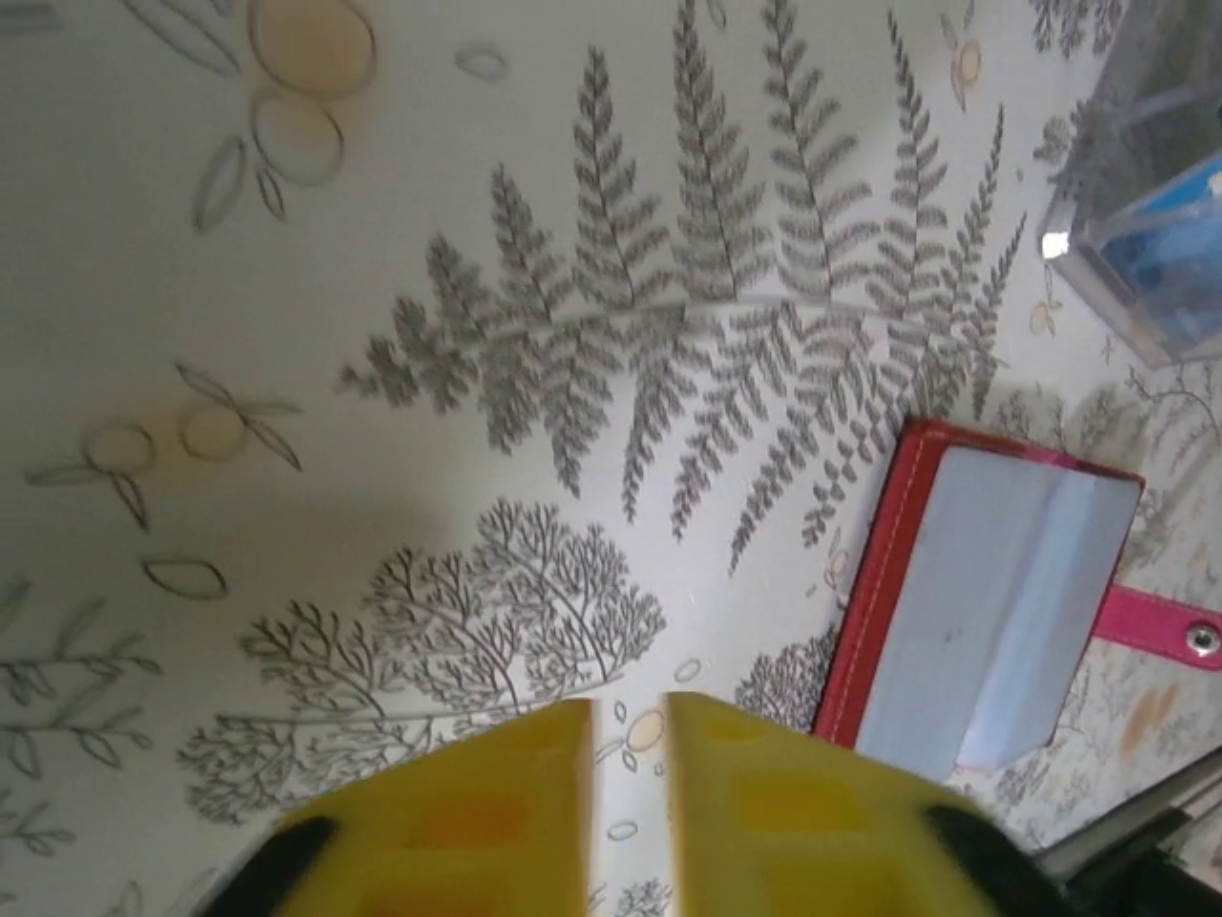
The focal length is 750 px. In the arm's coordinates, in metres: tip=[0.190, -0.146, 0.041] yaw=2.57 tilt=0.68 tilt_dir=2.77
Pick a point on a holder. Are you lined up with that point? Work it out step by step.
Holder: at (993, 612)
Going straight down, the gripper lands at: (511, 633)
Error right in the image ≈ 0.142 m
Error up in the image ≈ -0.044 m (measured in the arm's xy plane; from this camera angle, the point appears above the landing spot)
Image right, in the arm's axes = (cos(yaw), sin(yaw)) = (cos(2.57), sin(2.57)) = (-0.841, 0.541)
Image up, in the arm's axes = (-sin(yaw), cos(yaw)) = (-0.541, -0.841)
Move = error right * image right + error up * image up = 0.142 * (-0.841, 0.541) + (-0.044) * (-0.541, -0.841) = (-0.096, 0.114) m
Target = tip + move = (0.190, -0.146) + (-0.096, 0.114) = (0.094, -0.032) m
Distance to move = sqrt((-0.096)^2 + 0.114^2) = 0.149 m
Lined up (within 0.02 m)? 0.149 >= 0.02, so no
